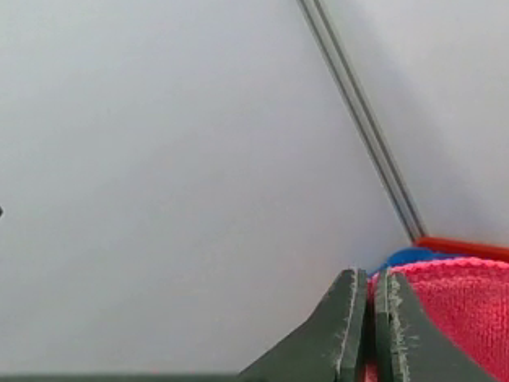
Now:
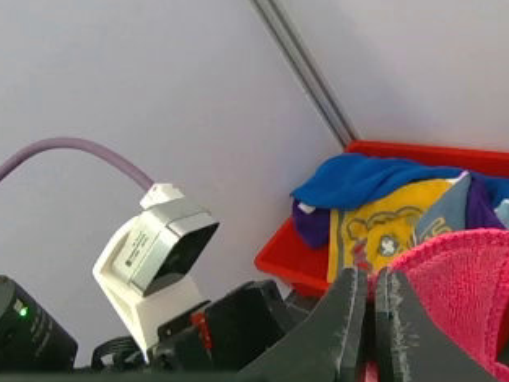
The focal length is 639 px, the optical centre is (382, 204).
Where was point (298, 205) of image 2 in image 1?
hidden
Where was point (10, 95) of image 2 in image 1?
[140, 165]
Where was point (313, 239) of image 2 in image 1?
hidden
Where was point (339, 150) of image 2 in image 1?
[408, 244]
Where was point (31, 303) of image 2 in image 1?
moved
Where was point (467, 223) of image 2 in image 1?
out of view
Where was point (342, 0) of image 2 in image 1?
[428, 110]
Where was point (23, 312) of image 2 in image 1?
moved
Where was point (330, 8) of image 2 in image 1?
[416, 116]
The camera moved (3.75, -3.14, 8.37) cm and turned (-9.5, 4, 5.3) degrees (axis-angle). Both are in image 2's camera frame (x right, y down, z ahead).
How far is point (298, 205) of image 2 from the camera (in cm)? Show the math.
In image 1: hidden, so can't triangulate
Depth ≈ 103.1 cm
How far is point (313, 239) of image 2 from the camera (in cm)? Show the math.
In image 1: hidden, so can't triangulate
Depth ≈ 104.0 cm
